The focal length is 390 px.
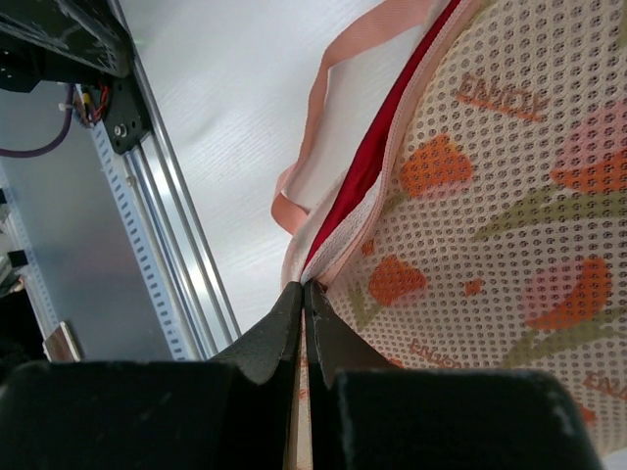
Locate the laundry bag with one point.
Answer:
(490, 196)

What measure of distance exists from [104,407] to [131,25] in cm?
42.6

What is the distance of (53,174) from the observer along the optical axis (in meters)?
0.55

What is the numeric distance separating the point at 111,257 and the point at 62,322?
0.24m

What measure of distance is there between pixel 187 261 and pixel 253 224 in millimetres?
109

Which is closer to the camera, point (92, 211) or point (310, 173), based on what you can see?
point (310, 173)

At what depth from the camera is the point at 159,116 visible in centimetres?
36.7

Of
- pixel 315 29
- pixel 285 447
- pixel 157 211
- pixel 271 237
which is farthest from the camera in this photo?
pixel 157 211

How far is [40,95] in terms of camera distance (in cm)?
52.0

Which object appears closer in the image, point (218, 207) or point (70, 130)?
point (218, 207)

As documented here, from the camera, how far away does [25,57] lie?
322mm

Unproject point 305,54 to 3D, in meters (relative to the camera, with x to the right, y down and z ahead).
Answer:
(-0.005, -0.121, 0.250)

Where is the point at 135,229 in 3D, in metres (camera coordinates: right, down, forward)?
(-0.200, -0.010, 0.431)

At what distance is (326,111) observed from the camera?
24.9 cm

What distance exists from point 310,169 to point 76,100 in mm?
357

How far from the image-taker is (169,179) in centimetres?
37.7

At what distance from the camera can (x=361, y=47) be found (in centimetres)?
22.3

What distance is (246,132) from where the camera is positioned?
0.981 ft
